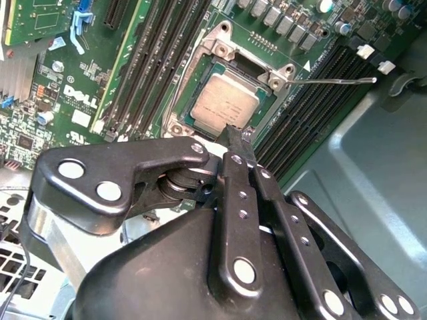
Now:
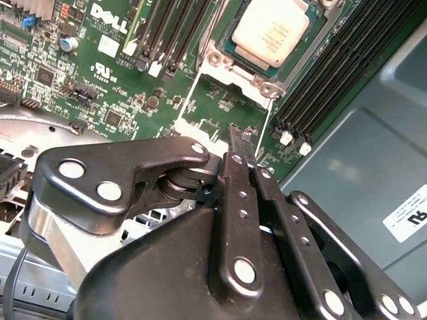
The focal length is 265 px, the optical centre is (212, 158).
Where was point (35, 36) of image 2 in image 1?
[15, 110]
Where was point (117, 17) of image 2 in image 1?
[87, 95]
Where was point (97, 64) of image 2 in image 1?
[72, 132]
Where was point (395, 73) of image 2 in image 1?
[341, 142]
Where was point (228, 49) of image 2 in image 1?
[188, 122]
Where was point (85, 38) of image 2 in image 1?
[59, 112]
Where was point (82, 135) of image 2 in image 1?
hidden
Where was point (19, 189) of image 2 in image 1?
[3, 239]
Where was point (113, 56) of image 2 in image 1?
[86, 126]
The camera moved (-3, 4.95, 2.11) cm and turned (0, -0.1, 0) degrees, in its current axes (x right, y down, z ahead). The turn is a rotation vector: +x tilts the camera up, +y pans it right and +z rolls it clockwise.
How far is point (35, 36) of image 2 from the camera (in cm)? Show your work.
Same point in image 1: (15, 110)
Lens distortion: small
Without the rotation = (15, 110) rotated by (0, 0.1, 0) degrees = (16, 110)
Disparity in y = 110 - 36 = 74 px
Pixels from centre = 110 - 158 = -48 px
Depth = (focal length · move down - pixels from centre · move ahead) / disparity = (265 · 4.95 - (-48) · 2.11) / 74 = (1311.75 - (-101.28)) / 74 = 1413.03 / 74 = 19.1 cm
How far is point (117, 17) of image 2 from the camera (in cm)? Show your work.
Same point in image 1: (87, 95)
Lens distortion: small
Without the rotation = (87, 95) rotated by (0, 0.1, 0) degrees = (88, 95)
Disparity in y = 95 - 17 = 78 px
Pixels from centre = 95 - 158 = -63 px
Depth = (focal length · move down - pixels from centre · move ahead) / disparity = (265 · 4.95 - (-63) · 2.11) / 78 = (1311.75 - (-132.93)) / 78 = 1444.68 / 78 = 18.5 cm
